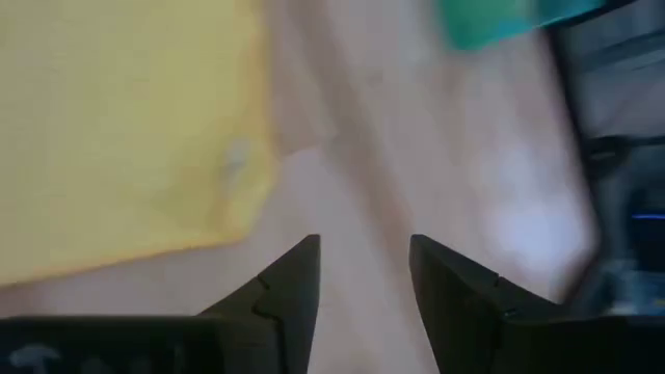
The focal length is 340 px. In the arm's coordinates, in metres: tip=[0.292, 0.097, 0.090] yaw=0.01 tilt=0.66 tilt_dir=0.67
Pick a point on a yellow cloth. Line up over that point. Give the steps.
Yellow cloth: pixel (137, 157)
Going straight down, the gripper lands at: (253, 222)
Error right in the picture ≈ -0.062 m
Error up in the picture ≈ 0.036 m
Picture right, in the arm's axes = (cos(yaw), sin(yaw)) = (cos(0.01), sin(0.01)) = (1.000, 0.010)
Picture up, in the arm's axes = (-sin(yaw), cos(yaw)) = (-0.010, 1.000)
Move = error right × picture right + error up × picture up = -0.062 × (1.000, 0.010) + 0.036 × (-0.010, 1.000) = (-0.062, 0.035) m
Target = tip + move = (0.292, 0.097) + (-0.062, 0.035) = (0.230, 0.132) m
Length of the move = √((-0.062)² + 0.035²) = 0.071 m
Lined up before the move (within 0.02 m)? 0.071 ≥ 0.02, so no
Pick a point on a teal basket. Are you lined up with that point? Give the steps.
Teal basket: pixel (481, 21)
Going straight down, the gripper lands at: (253, 222)
Error right in the picture ≈ 0.190 m
Error up in the picture ≈ 0.167 m
Picture right, in the arm's axes = (cos(yaw), sin(yaw)) = (cos(0.01), sin(0.01)) = (1.000, 0.010)
Picture up, in the arm's axes = (-sin(yaw), cos(yaw)) = (-0.010, 1.000)
Move = error right × picture right + error up × picture up = 0.190 × (1.000, 0.010) + 0.167 × (-0.010, 1.000) = (0.188, 0.169) m
Target = tip + move = (0.292, 0.097) + (0.188, 0.169) = (0.480, 0.266) m
Length of the move = √(0.188² + 0.169²) = 0.253 m
Lined up (within 0.02 m)? 0.253 ≥ 0.02, so no
